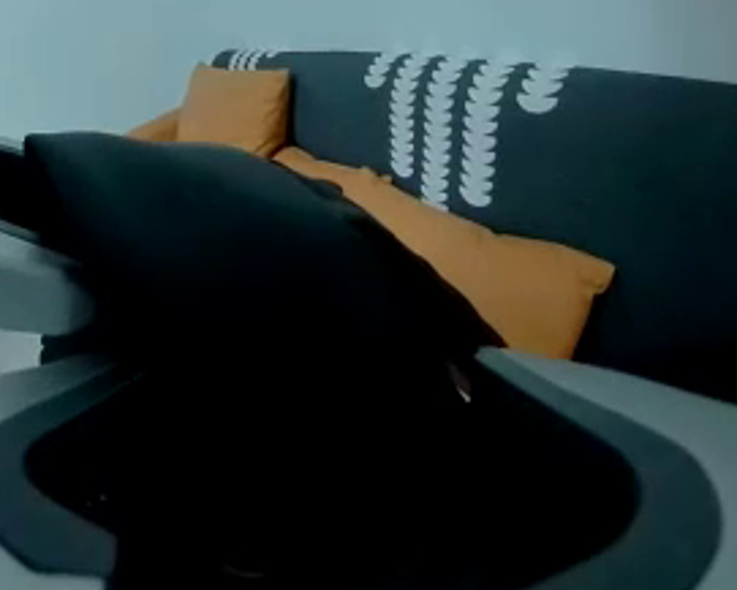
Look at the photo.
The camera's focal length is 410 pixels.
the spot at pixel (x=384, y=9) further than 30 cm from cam Yep.
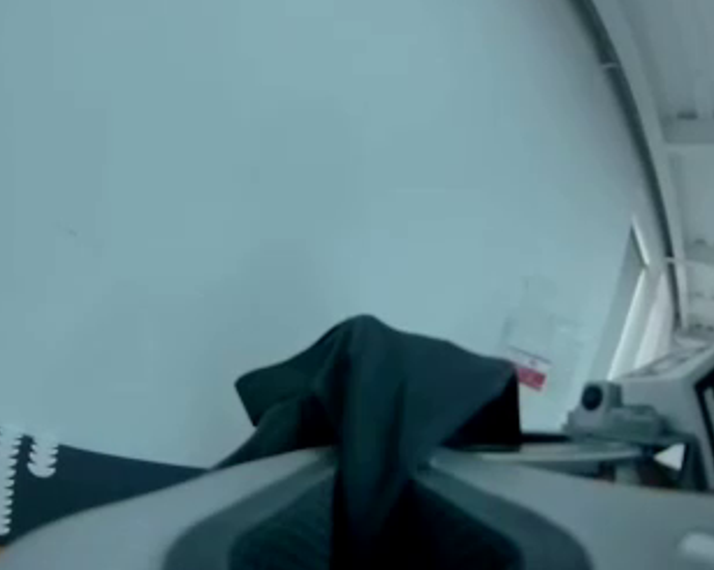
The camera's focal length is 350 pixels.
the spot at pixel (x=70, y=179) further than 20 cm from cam Yep.
